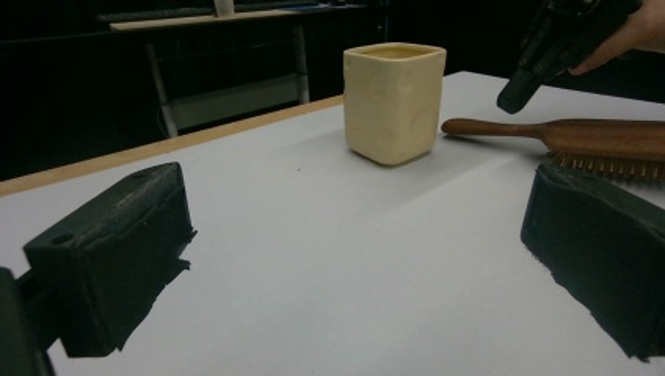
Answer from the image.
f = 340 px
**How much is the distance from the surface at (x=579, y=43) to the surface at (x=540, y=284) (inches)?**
8.7

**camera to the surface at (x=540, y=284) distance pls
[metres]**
0.215

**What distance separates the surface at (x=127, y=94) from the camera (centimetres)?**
146.5

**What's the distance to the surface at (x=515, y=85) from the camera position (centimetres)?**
33.9

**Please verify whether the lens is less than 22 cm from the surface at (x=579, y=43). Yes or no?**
no

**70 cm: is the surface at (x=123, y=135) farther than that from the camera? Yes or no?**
yes

